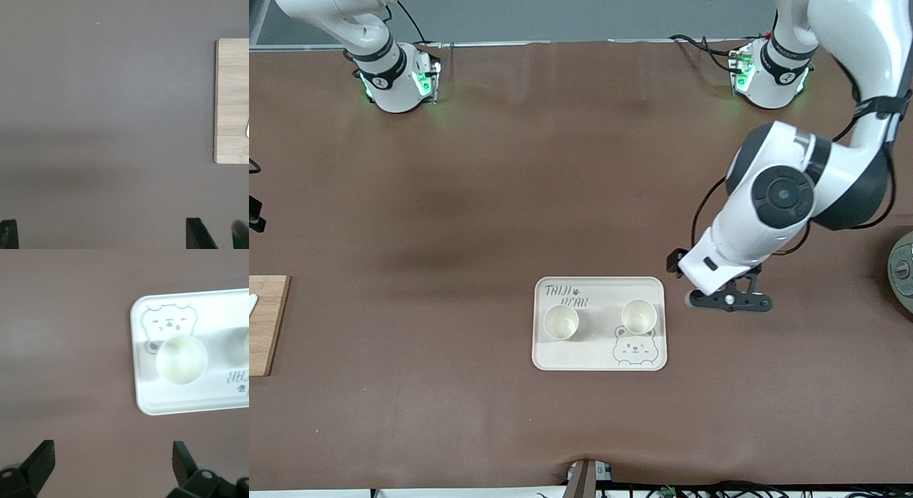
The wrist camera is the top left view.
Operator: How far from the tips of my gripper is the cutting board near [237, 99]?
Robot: 0.450 m
